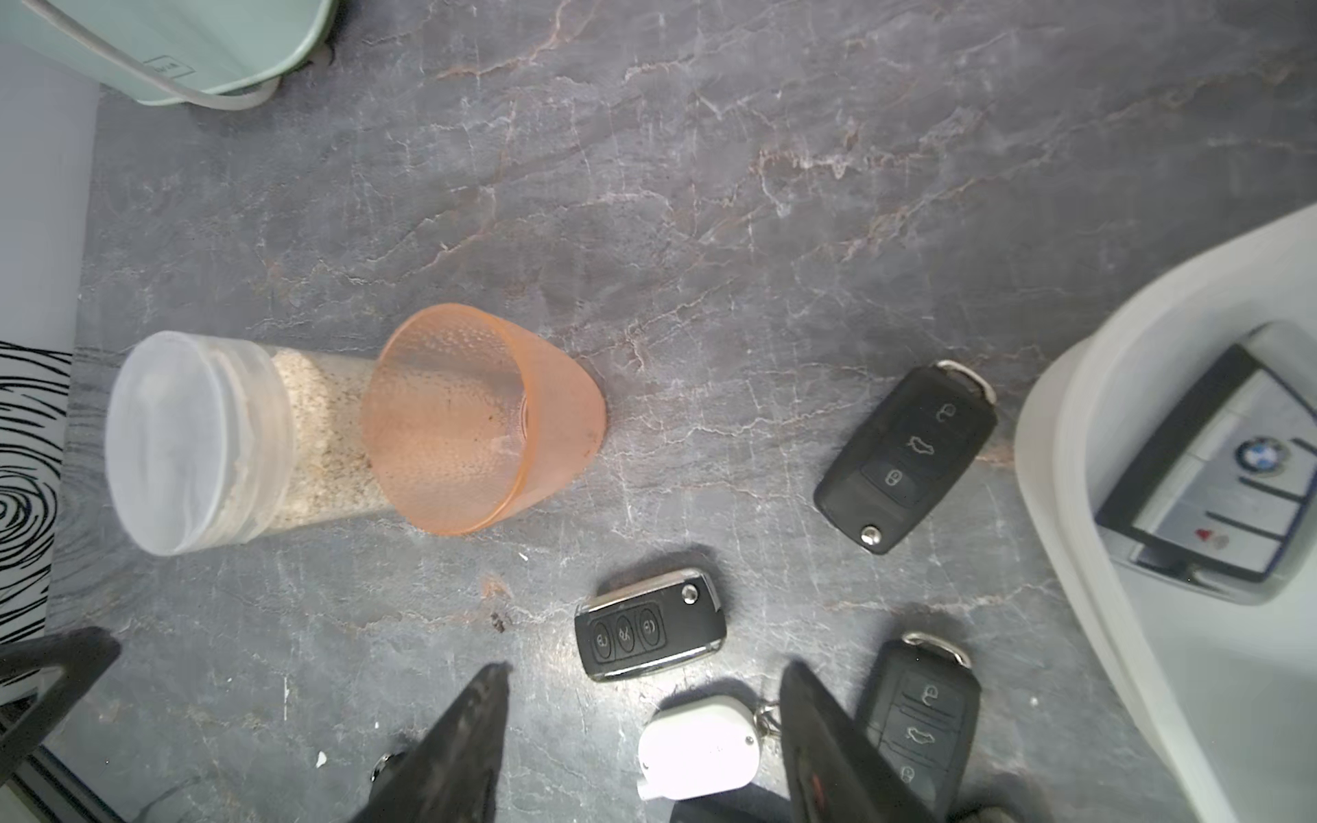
1. Give me the depth of the black car key located at x=907, y=455. Round it.
16 cm
2. Along its longest axis, how long is the black car key located at x=907, y=455? Round it.
7 cm
